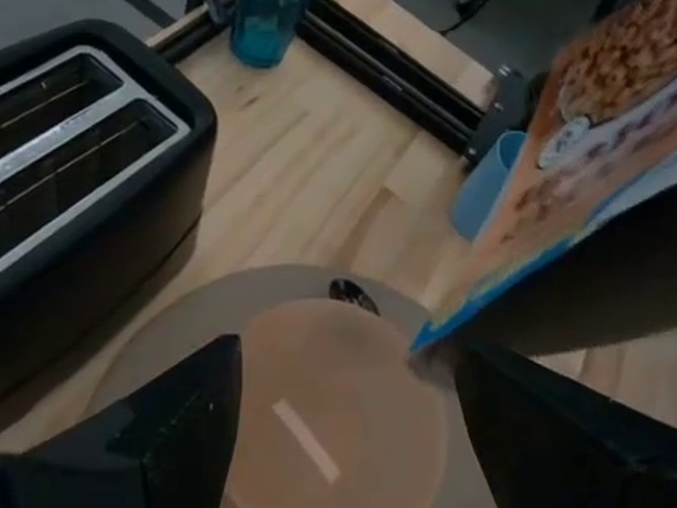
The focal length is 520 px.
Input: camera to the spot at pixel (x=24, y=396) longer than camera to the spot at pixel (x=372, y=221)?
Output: nope
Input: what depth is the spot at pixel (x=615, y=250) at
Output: roughly 16.6 centimetres
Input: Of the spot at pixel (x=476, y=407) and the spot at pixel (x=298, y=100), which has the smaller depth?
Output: the spot at pixel (x=476, y=407)
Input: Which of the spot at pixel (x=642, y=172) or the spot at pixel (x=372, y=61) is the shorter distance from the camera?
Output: the spot at pixel (x=642, y=172)
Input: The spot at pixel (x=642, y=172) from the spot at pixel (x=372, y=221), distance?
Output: roughly 36.6 centimetres
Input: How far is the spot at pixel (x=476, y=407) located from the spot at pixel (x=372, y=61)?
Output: roughly 59.5 centimetres
